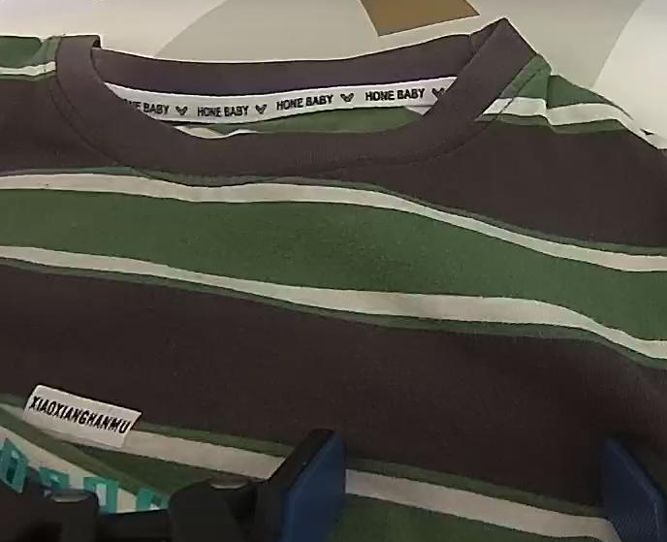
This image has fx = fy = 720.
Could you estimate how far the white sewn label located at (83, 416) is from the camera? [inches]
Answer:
6.8
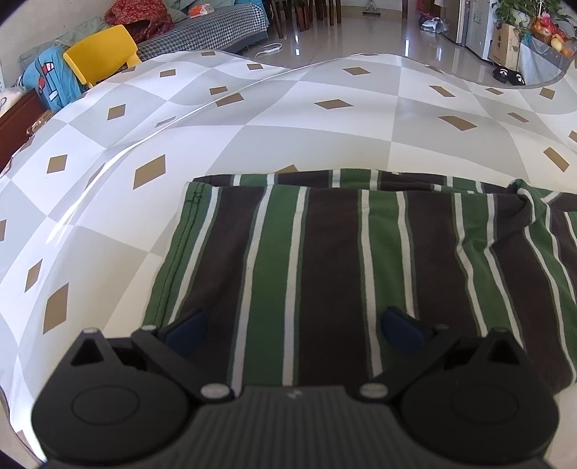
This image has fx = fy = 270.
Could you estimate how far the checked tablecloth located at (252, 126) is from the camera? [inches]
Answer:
11.7
